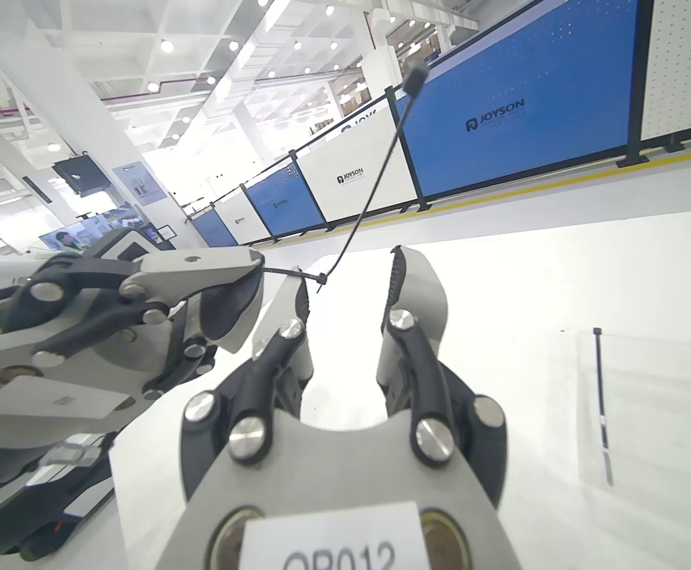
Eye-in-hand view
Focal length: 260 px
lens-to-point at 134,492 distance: 29 cm.
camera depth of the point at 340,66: 678 cm.
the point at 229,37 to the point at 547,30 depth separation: 405 cm.
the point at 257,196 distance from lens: 352 cm.
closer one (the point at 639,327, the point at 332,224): The point at 639,327.
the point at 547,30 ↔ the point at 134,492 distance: 256 cm.
